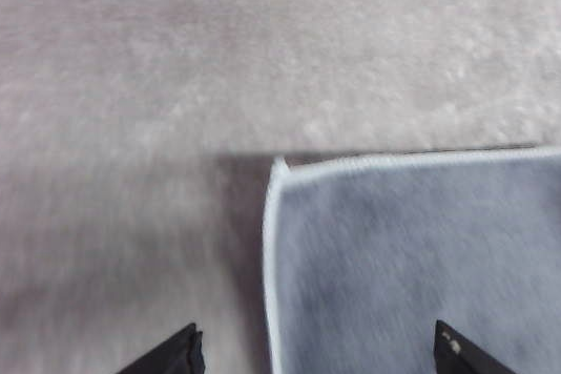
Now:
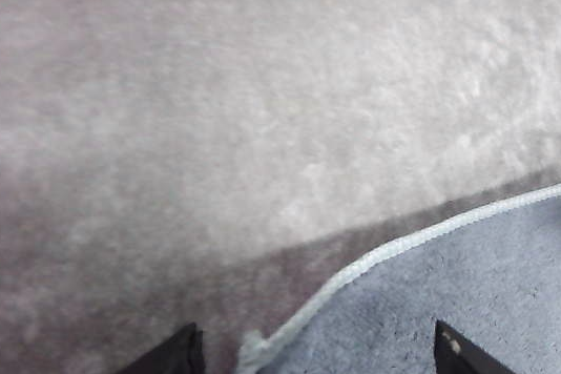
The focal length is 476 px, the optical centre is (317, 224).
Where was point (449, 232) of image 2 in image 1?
[433, 168]
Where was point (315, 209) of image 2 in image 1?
[328, 130]
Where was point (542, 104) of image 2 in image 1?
[522, 93]
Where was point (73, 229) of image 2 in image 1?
[173, 107]
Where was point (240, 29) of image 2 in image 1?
[281, 7]
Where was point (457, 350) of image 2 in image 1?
on the gripper
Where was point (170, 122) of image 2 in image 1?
[234, 56]
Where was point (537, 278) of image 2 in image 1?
[513, 223]
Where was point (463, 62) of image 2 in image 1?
[450, 51]
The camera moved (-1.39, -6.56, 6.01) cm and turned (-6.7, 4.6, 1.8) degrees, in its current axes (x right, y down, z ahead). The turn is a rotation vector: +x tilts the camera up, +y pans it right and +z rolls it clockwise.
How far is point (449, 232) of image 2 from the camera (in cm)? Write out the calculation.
Match in image 1: (433, 168)
Lens distortion: small
Corrected for the turn = (433, 168) rotated by (6.7, -4.6, -1.8) degrees = (392, 109)
Disparity in y = 109 − 232 = -123 px
Pixels from centre = 109 − 224 = -115 px
Depth = (focal length × move down − pixels from centre × move ahead) ÷ disparity = (476 × (-6.56) − (-115) × 6.01) ÷ (-123) = (-3122.56 − (-691.15)) ÷ (-123) = -2431.41 ÷ (-123) = 19.8 cm
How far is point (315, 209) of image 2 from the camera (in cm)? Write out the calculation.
Match in image 1: (328, 130)
Lens distortion: small
Corrected for the turn = (328, 130) rotated by (6.7, -4.6, -1.8) degrees = (286, 71)
Disparity in y = 71 − 209 = -138 px
Pixels from centre = 71 − 224 = -153 px
Depth = (focal length × move down − pixels from centre × move ahead) ÷ disparity = (476 × (-6.56) − (-153) × 6.01) ÷ (-138) = (-3122.56 − (-919.53)) ÷ (-138) = -2203.03 ÷ (-138) = 16.0 cm
